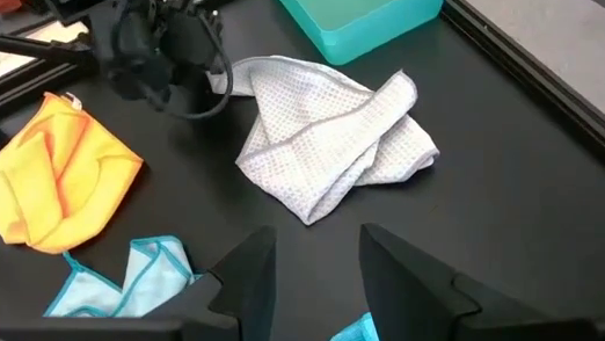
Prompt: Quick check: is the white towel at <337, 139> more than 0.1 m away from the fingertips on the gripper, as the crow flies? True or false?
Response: True

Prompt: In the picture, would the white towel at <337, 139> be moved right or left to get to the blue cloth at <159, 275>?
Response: Left

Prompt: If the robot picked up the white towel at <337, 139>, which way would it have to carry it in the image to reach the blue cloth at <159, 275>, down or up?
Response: Down

